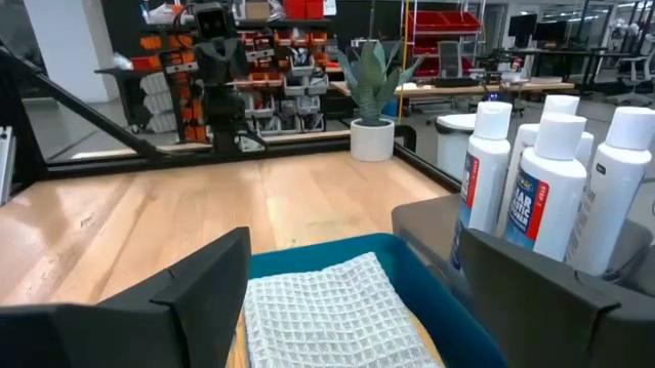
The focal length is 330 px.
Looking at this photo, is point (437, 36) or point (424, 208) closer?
point (424, 208)

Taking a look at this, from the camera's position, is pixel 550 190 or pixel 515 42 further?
pixel 515 42

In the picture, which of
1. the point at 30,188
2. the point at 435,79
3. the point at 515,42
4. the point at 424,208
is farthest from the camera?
the point at 515,42

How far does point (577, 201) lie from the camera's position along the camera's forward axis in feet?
0.719

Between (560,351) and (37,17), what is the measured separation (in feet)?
19.202

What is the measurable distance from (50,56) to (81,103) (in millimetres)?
5038

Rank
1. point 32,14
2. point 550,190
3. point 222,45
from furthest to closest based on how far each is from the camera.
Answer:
1. point 32,14
2. point 222,45
3. point 550,190

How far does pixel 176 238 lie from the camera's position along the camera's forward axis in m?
0.432

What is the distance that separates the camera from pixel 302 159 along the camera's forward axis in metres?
0.728

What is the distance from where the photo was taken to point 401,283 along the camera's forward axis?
0.292 metres

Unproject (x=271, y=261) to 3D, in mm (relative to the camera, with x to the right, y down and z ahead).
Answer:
(-49, 67, 287)

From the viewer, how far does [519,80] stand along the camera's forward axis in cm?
257.1

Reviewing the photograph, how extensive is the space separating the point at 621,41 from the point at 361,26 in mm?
3810

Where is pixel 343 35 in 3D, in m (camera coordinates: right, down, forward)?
(0.235, -2.138, 4.761)

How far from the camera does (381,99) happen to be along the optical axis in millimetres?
671

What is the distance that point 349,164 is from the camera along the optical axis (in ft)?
2.252

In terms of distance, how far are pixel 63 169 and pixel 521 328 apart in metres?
0.796

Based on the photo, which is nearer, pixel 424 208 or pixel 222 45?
pixel 424 208

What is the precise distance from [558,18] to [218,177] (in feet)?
20.091

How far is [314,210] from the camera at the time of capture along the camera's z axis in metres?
0.498

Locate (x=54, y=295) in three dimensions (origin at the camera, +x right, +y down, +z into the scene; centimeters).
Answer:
(-27.6, 11.3, 33.3)

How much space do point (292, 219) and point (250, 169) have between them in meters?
0.234

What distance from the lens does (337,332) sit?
20.1 cm
